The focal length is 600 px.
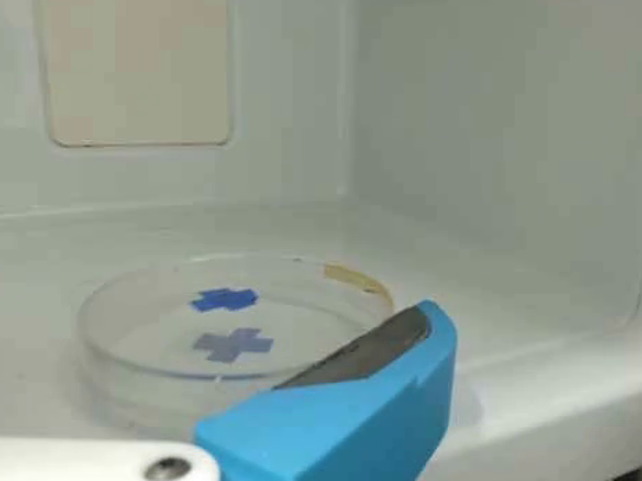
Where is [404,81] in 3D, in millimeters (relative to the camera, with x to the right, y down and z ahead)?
(48, -93, 349)

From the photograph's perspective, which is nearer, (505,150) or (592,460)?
(592,460)

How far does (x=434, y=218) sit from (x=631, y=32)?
14.1 centimetres

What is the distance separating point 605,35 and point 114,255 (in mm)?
234

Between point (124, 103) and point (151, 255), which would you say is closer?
point (151, 255)

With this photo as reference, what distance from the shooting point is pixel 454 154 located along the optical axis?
1.019 ft

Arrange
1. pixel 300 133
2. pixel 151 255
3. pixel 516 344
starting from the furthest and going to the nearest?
pixel 300 133, pixel 151 255, pixel 516 344

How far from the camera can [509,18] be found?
269mm

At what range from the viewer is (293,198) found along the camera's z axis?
411 millimetres

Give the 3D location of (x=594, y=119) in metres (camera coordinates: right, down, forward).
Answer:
(0.106, -0.047, 0.229)

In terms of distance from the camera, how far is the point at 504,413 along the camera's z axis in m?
0.168

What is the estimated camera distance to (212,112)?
1.238ft

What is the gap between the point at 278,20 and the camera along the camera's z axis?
376mm

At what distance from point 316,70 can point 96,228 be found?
165mm

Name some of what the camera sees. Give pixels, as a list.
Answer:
- clear round petri dish (144, 345)

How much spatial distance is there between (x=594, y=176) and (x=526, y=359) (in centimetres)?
8.1

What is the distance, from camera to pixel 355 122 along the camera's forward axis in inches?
15.84

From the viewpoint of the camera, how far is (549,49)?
0.248 meters
